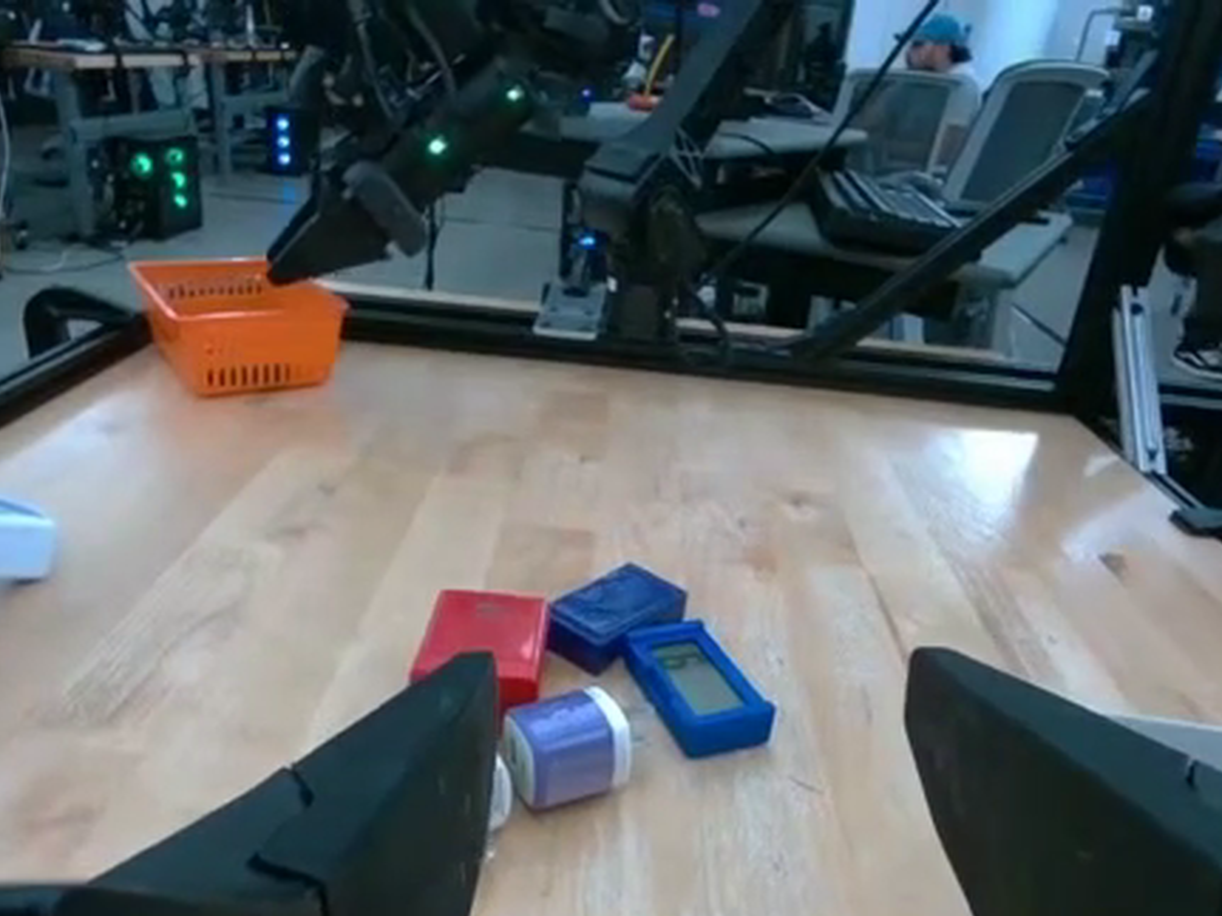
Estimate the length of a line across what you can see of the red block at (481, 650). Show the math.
Actual size ≈ 4.4 cm
Edge pixels: (424, 643), (542, 658)
Size in pixels = √((542 - 424)² + (658 - 643)²) = 119 px
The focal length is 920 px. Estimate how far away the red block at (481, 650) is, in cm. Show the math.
Distance from the camera = focal length × actual size / size in pixels = 920 × 4.4 / 119 = 34.0 cm
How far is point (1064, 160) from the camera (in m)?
0.679
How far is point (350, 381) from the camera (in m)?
0.661
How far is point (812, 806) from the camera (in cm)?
32.0
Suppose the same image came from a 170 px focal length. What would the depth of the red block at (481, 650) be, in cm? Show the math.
Distance from the camera = focal length × actual size / size in pixels = 170 × 4.4 / 119 = 6.3 cm
